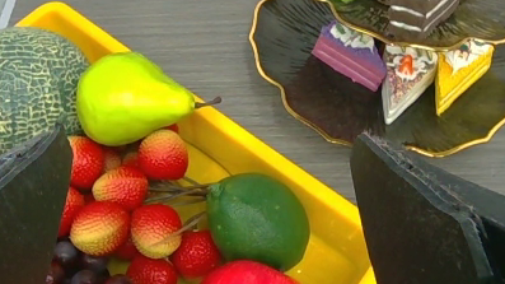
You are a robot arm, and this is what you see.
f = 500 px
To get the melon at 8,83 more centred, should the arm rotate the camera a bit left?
Yes
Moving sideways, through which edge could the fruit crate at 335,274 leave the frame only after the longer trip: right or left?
Left
